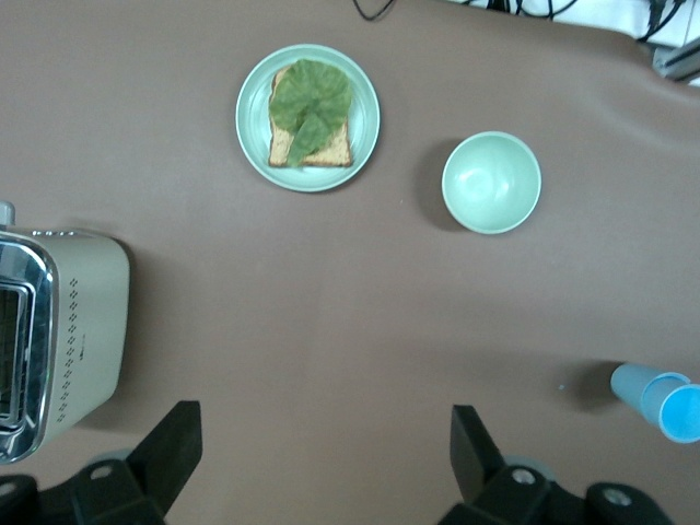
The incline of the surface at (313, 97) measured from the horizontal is 4 deg.
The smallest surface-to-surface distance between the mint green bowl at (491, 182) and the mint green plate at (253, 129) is 0.101 metres.
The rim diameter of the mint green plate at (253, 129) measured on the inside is 0.189 metres.
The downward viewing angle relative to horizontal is 86 deg.
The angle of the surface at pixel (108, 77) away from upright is 90 deg.
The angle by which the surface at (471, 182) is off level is 4 deg.
